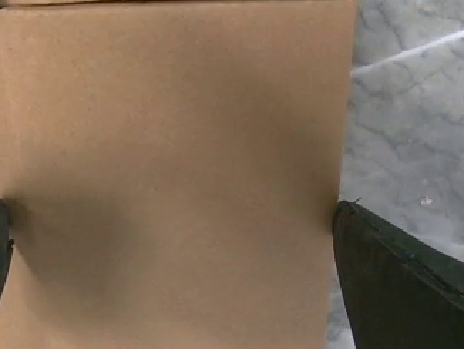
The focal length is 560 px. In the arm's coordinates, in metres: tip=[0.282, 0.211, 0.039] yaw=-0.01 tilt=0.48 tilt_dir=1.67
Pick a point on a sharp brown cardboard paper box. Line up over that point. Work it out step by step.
Sharp brown cardboard paper box: at (148, 113)
Where the gripper would land: (169, 214)
Offset right in the image ~ -0.005 m
Offset up in the image ~ 0.029 m
Image right, in the arm's axes = (cos(yaw), sin(yaw)) = (cos(-0.01), sin(-0.01)) = (1.000, -0.010)
Image up, in the arm's axes = (-sin(yaw), cos(yaw)) = (0.010, 1.000)
Move = offset right * image right + offset up * image up = -0.005 * (1.000, -0.010) + 0.029 * (0.010, 1.000) = (-0.005, 0.029) m
New position = tip + move = (0.282, 0.211) + (-0.005, 0.029) = (0.277, 0.240) m
Length of the move = sqrt((-0.005)**2 + 0.029**2) = 0.029 m
Lined up before moving (within 0.02 m)? 0.029 >= 0.02, so no
